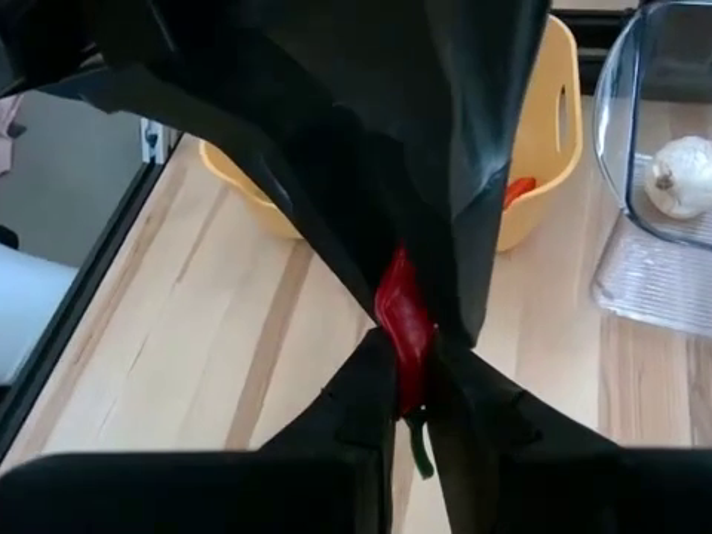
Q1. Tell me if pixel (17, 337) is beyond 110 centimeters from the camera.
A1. No.

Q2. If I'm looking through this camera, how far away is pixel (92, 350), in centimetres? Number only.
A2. 30.7

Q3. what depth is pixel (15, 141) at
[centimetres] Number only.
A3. 183.9

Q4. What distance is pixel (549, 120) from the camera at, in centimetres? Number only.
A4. 29.3

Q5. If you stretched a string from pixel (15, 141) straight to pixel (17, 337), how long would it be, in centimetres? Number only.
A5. 168.5

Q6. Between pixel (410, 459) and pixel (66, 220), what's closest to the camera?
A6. pixel (410, 459)

